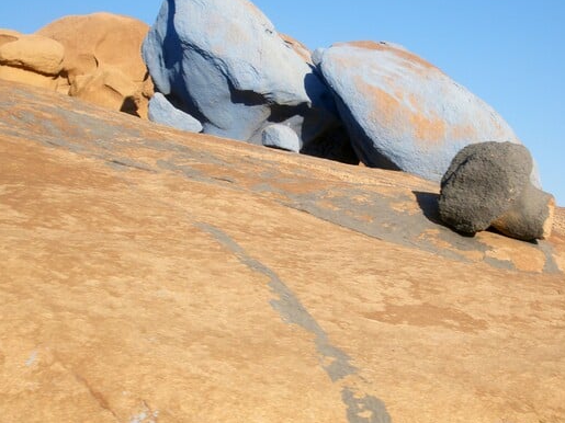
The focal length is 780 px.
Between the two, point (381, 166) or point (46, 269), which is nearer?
point (46, 269)

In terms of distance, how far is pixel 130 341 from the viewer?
2.20m

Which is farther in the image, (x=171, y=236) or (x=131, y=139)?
(x=131, y=139)

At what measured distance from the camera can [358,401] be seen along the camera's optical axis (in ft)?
7.14

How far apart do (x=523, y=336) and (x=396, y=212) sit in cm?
186

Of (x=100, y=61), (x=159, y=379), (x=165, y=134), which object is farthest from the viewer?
(x=100, y=61)

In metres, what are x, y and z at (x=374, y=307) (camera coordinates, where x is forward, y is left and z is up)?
(2.94, -0.35, -0.36)

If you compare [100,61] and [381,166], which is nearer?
[381,166]

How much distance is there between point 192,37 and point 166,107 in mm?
1013

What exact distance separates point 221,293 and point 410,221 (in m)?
2.16

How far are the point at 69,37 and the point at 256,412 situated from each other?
15.4 meters

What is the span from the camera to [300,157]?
22.6ft

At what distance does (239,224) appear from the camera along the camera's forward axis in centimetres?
369

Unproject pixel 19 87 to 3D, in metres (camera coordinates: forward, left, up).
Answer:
(5.63, 1.92, 0.91)

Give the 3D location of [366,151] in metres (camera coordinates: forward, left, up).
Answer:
(10.10, -1.10, 0.78)

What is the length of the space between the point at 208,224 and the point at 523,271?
192 cm

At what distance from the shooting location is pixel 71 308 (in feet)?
7.57

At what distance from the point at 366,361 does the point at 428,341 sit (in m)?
0.37

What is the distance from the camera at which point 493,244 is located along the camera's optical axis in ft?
15.0

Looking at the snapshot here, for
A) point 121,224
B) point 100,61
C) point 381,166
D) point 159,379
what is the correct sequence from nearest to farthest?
1. point 159,379
2. point 121,224
3. point 381,166
4. point 100,61

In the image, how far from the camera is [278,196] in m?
4.56

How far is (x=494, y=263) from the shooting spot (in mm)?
4387

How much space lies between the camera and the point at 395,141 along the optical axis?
31.7ft
